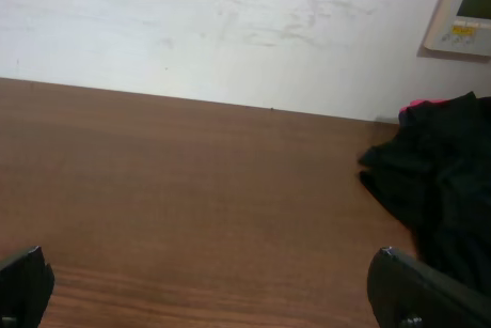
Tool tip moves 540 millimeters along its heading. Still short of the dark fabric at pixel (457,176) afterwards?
no
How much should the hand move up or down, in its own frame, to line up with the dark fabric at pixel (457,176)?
Move the gripper 0.13 meters down.
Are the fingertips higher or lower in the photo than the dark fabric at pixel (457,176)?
In the photo, the fingertips appear lower than the dark fabric at pixel (457,176).
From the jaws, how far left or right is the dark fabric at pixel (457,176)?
Something like 0.27 meters to the right.
